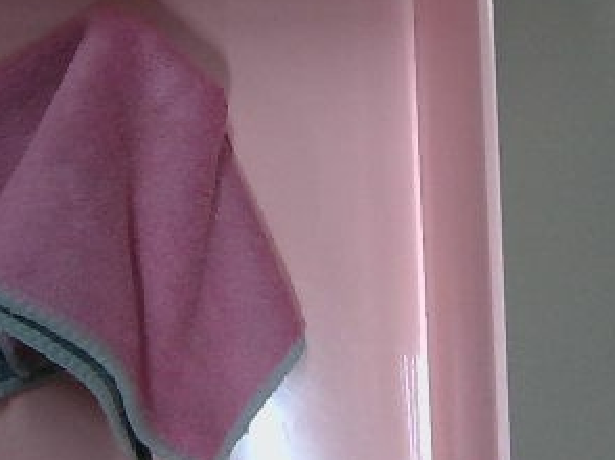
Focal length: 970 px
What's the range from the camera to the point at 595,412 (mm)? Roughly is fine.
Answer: Approx. 387 mm.
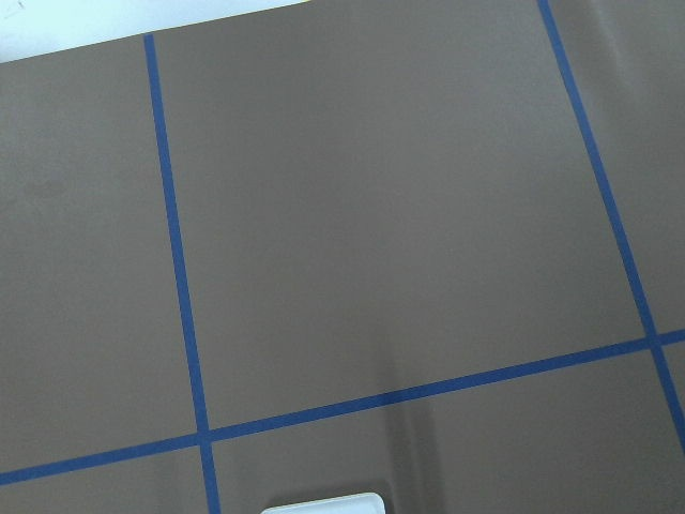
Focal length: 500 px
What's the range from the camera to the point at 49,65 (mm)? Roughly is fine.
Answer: Approx. 505 mm.
